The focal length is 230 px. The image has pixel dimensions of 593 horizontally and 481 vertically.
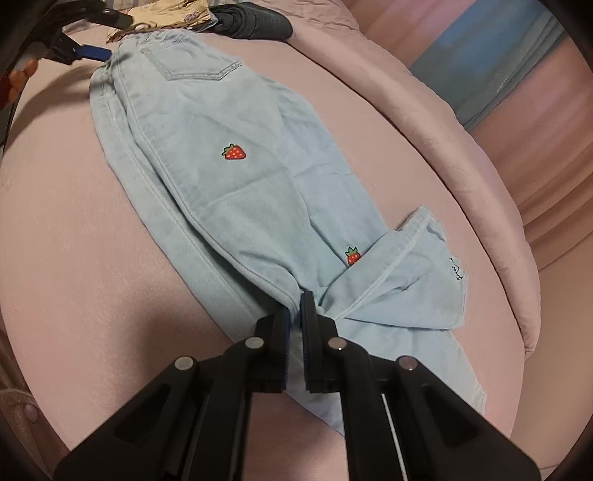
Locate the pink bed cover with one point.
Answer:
(74, 241)

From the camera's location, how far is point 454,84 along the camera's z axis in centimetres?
69.7

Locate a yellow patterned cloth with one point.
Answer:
(166,13)

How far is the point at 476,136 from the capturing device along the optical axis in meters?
0.763

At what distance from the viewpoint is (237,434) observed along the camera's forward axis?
4.1 centimetres

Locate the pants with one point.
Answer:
[230, 177]

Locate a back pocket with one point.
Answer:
(193, 61)

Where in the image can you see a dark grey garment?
(256,22)
